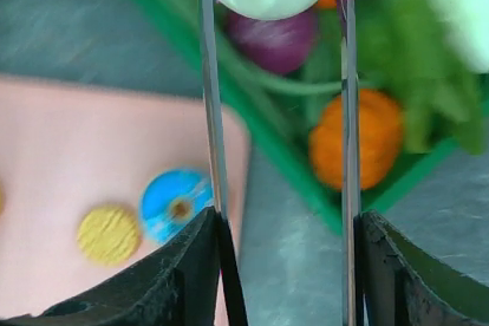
**Question:** Viewing this photo on a small screen that starts at the top and scrolls down, which of the blue iced donut at (x=178, y=193) or the pumpkin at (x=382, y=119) comes into view last?
**Answer:** the blue iced donut

**Question:** For the shortest reach from an image edge to the yellow donut at (x=108, y=238), should the arm enter from the right or left edge?
**Answer:** left

**Question:** Which way should the wrist shift in the image, right or left, to go from hovering above the blue iced donut at (x=178, y=193) to hovering above the pumpkin?
**Answer:** right

**Question:** Poking the yellow donut at (x=108, y=238) so it drifts toward the pumpkin: left or right side, as the camera sees it?
**Answer:** left

